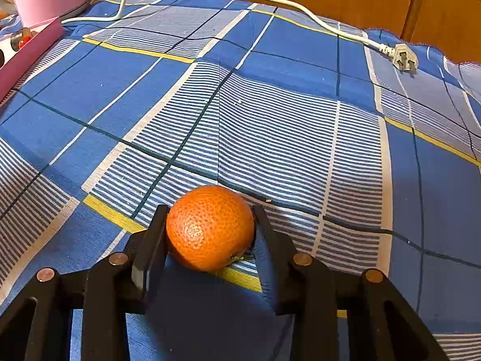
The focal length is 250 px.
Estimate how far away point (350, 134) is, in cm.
15.9
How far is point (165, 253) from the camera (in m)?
0.093
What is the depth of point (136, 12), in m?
0.339
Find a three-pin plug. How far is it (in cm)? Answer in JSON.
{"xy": [403, 57], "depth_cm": 21.7}
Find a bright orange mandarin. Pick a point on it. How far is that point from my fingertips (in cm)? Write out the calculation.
Where the fingertips would meet: pixel (212, 214), depth ~ 12.9 cm
Bright orange mandarin: pixel (210, 228), depth ~ 9.0 cm
Forward = object depth - fingertip depth = 9.0 - 12.9 = -3.9 cm
Right of the fingertips ~ -0.1 cm
Down from the fingertips ~ -0.6 cm
Straight-line distance = sqrt(forward**2 + right**2 + down**2) = sqrt((-3.9)**2 + (-0.1)**2 + (-0.6)**2) = 3.9 cm
